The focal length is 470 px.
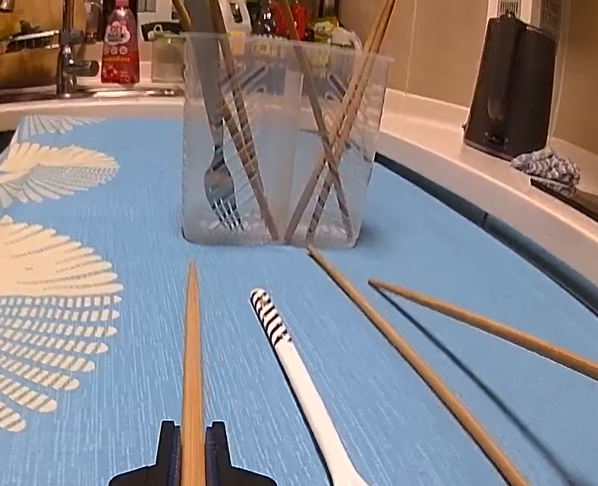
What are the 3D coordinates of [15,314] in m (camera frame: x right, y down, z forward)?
(-0.151, 0.035, 0.216)

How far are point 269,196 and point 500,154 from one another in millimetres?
548

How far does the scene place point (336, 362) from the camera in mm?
230

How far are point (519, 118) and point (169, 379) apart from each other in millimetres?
720

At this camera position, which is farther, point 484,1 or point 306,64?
point 484,1

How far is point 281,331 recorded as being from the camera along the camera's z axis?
0.241 m

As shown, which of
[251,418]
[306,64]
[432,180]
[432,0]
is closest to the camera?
[251,418]

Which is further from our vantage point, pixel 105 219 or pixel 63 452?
pixel 105 219

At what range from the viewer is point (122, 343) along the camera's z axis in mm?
215

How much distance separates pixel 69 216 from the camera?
1.150ft

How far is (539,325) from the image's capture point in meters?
0.314

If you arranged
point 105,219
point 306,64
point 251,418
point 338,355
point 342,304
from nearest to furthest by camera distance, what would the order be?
point 251,418, point 338,355, point 342,304, point 306,64, point 105,219

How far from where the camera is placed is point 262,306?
264mm

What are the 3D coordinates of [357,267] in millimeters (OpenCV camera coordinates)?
(44, 17, 346)

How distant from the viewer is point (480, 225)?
0.524 meters

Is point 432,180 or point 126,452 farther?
point 432,180

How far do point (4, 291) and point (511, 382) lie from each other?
29.8 centimetres

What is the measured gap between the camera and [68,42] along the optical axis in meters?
0.991

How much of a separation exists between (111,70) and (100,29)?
5.41 inches

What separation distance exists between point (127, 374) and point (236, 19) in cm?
112.4

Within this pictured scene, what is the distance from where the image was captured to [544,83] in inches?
27.38

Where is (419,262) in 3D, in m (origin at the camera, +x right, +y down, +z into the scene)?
(0.099, 0.013, 0.377)

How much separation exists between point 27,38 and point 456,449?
1147mm
